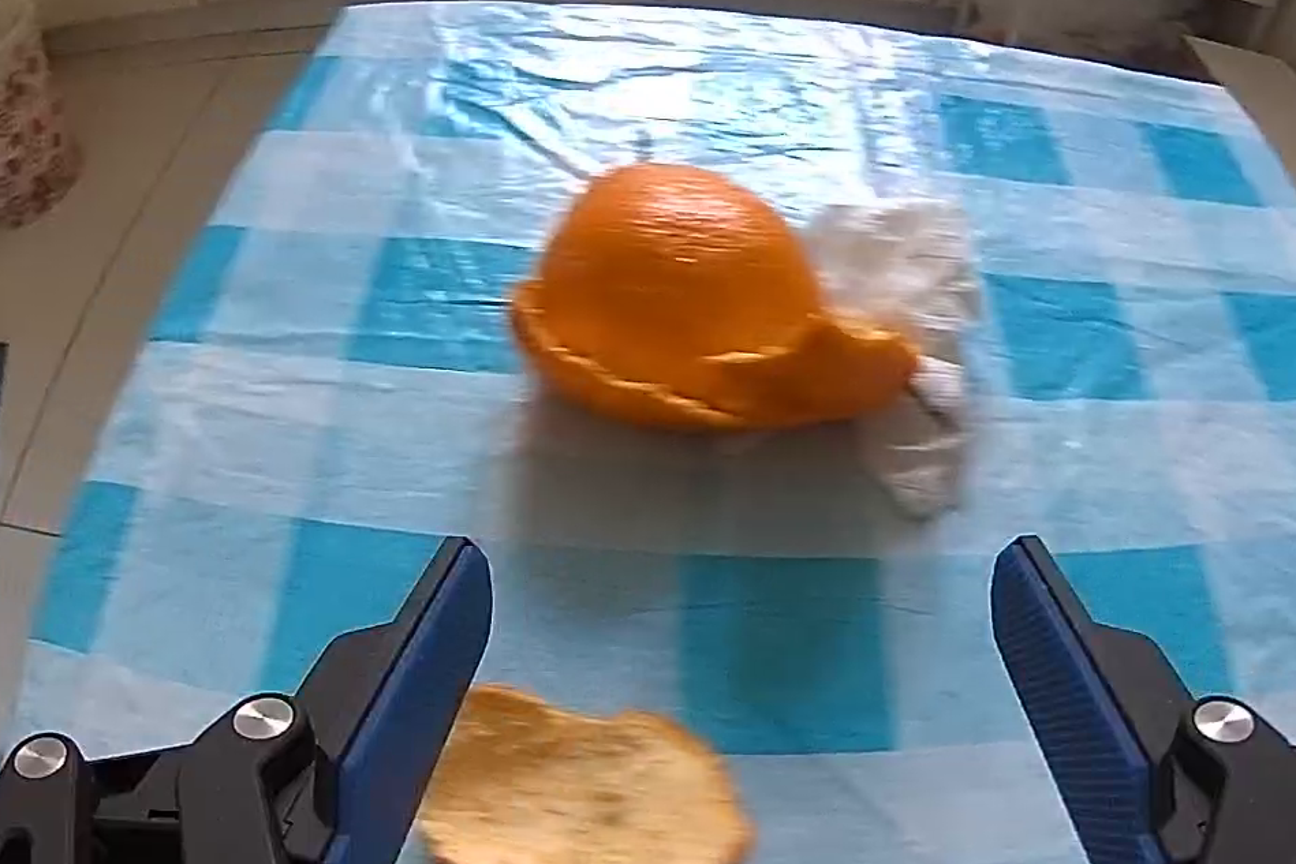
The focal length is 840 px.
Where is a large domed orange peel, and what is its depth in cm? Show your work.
Position in the image: (669, 303)
Endpoints: (558, 228), (843, 418)
Size in pixels = sqrt((843 - 558)^2 + (418 - 228)^2) = 343 px
True size: about 9.8 cm
Distance from the camera = focal length * true size / size in pixels = 840 * 9.8 / 343 = 24.0 cm
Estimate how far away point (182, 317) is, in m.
0.25
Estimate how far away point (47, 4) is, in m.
0.94
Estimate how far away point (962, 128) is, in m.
0.36
